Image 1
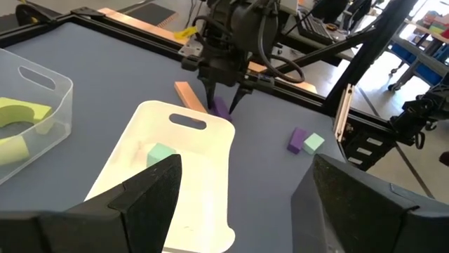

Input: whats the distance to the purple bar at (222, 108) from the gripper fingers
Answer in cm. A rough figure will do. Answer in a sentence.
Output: The fingertips are 38 cm from the purple bar at (222, 108).
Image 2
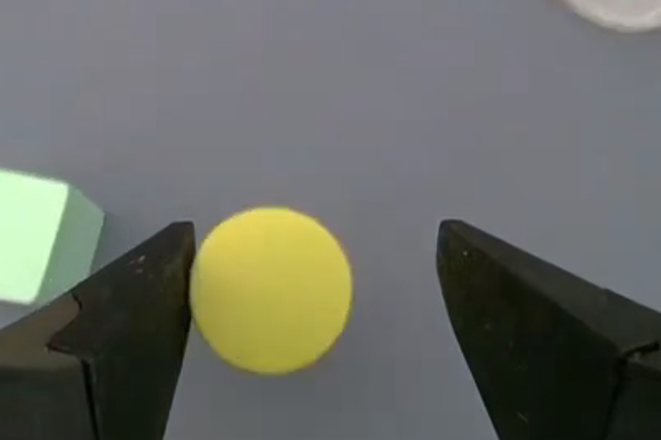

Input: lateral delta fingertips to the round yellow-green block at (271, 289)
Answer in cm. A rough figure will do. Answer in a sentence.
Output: That's 1 cm left.
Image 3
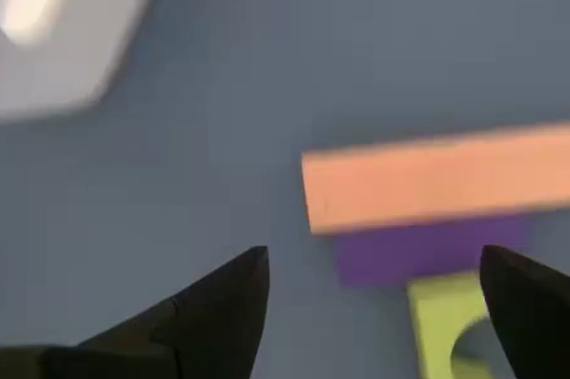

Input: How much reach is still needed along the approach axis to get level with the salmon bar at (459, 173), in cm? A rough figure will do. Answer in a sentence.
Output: That'd be 6 cm.
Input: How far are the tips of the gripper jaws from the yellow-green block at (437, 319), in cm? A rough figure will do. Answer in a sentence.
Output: The yellow-green block at (437, 319) is 7 cm away.
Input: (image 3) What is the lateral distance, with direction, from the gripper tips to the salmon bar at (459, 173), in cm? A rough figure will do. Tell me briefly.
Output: 4 cm right or so.
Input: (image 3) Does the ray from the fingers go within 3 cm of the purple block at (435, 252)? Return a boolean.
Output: False
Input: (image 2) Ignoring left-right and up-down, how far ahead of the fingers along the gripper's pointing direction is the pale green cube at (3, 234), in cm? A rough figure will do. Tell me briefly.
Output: Looks like 2 cm.
